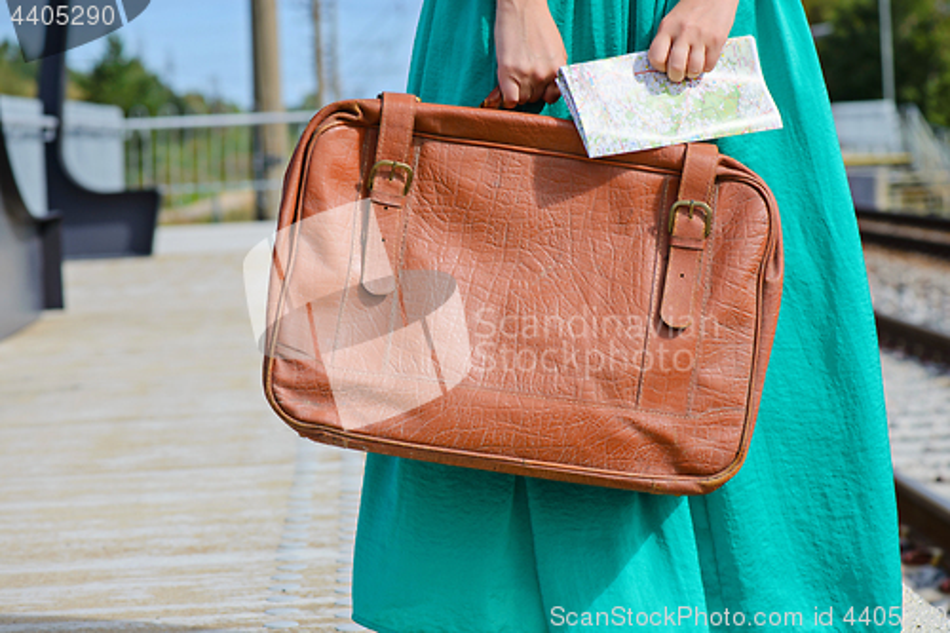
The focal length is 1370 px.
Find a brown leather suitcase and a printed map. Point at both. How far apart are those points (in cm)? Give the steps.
Brown leather suitcase: at (519, 299), depth ≈ 120.5 cm
Printed map: at (664, 103), depth ≈ 123.0 cm
Gap across the image ≈ 22.0 cm
Depth gap = 123.0 - 120.5 = 2.5 cm
Total distance = √(gap across the image² + depth gap²) = √(22.0² + 2.5²) = 22.1 cm
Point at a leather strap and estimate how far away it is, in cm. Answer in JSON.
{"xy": [388, 189], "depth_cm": 120.5}
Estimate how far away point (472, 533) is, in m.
1.313
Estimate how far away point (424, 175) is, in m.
1.214
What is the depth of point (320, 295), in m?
1.192
